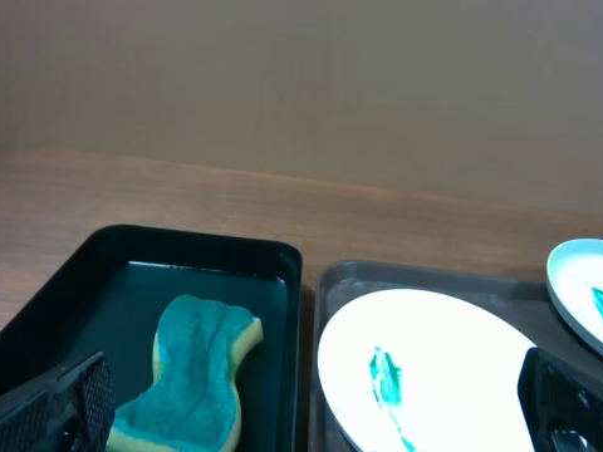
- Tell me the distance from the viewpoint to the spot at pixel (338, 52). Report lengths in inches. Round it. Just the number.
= 21
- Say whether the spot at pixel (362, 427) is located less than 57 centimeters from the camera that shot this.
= Yep
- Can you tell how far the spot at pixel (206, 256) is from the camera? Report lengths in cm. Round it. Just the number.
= 38
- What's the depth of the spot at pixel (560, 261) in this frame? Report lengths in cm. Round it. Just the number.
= 42
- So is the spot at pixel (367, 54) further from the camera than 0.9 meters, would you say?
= Nope
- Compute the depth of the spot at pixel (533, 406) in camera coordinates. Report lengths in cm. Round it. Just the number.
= 9
